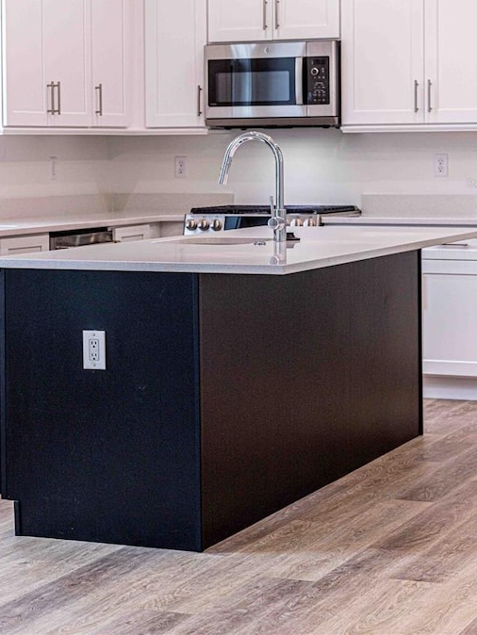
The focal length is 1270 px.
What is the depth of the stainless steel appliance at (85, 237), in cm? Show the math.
Edge pixels: (49, 242), (112, 233)
True size ≈ 29.4 cm
Apparent size = √((112 - 49)² + (242 - 233)²) = 64 px
Distance = focal length × true size / apparent size = 1270 × 29.4 / 64 = 583.4 cm
